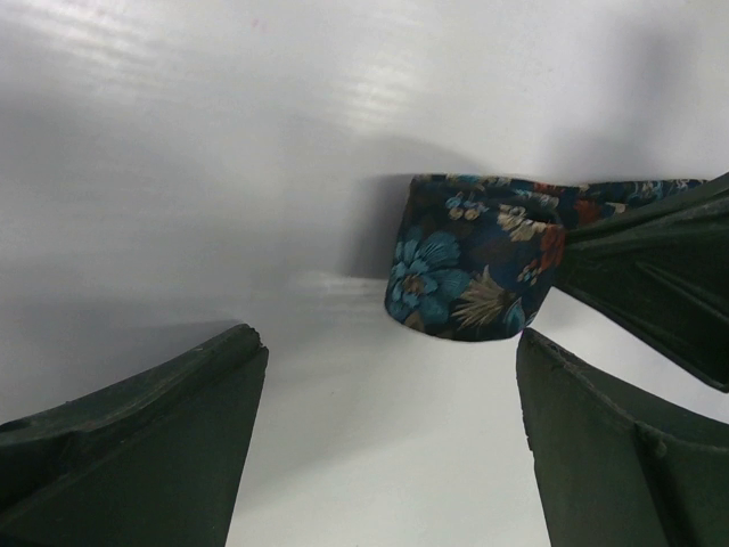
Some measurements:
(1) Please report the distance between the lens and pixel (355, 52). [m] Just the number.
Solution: 0.151
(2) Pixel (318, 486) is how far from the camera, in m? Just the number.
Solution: 0.193
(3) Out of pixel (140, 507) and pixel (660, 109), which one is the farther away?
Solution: pixel (660, 109)
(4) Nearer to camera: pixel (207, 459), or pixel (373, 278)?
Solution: pixel (207, 459)
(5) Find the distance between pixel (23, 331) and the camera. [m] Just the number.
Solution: 0.124
